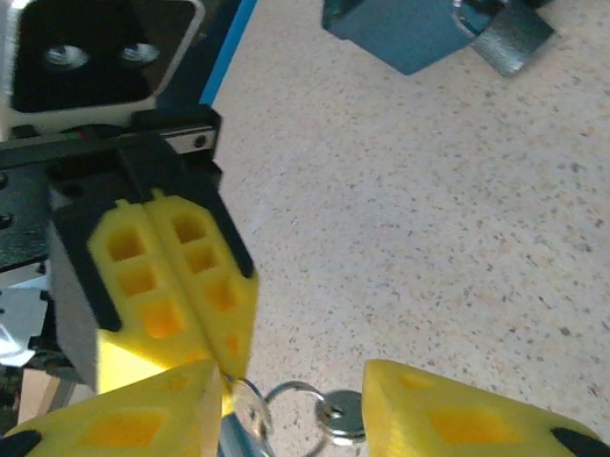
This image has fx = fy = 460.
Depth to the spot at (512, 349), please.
21.4 centimeters

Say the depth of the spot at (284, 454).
32.0 centimeters

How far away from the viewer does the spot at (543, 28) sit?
23.3 centimeters

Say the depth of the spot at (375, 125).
33.7 centimeters

